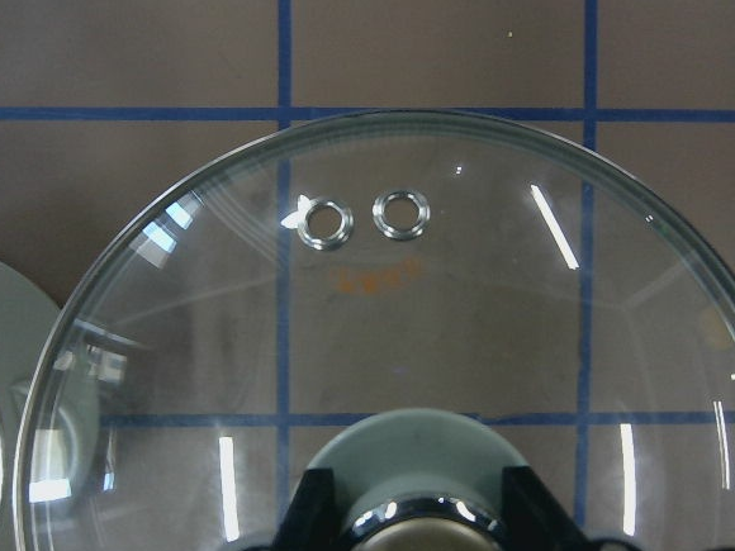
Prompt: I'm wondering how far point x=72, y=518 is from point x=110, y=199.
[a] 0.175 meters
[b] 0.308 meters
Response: [b] 0.308 meters

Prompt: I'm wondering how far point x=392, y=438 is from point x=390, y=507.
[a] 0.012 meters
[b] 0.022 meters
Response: [b] 0.022 meters

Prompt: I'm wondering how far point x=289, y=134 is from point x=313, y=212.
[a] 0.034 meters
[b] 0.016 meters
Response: [a] 0.034 meters

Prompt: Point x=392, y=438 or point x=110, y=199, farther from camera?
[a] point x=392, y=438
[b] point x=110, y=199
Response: [b] point x=110, y=199

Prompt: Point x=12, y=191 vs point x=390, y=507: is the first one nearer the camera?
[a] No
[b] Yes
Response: [a] No

